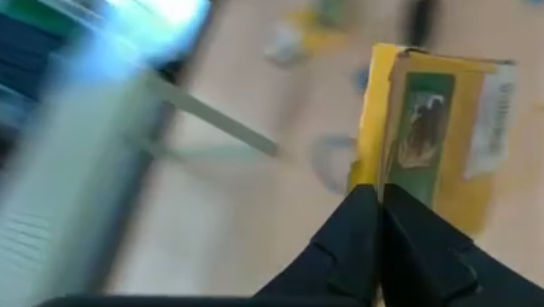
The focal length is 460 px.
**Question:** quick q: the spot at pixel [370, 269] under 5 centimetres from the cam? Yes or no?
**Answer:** No

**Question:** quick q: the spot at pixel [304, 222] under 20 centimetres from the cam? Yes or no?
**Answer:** No

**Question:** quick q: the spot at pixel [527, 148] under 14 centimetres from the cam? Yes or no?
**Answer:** No

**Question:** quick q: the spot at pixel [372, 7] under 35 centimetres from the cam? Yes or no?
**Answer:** No

